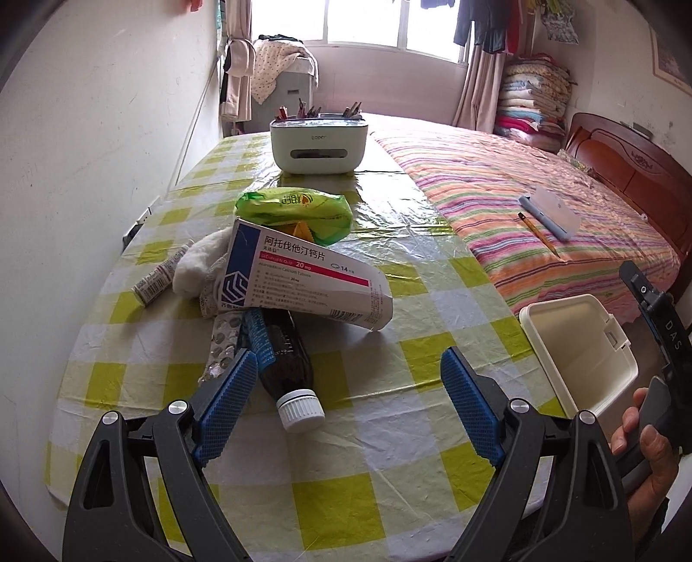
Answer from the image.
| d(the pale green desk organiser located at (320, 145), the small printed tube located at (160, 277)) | 0.377 m |
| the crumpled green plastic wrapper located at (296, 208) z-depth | 0.268 m |
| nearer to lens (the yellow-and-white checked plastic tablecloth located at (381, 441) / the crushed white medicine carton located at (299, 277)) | the yellow-and-white checked plastic tablecloth |
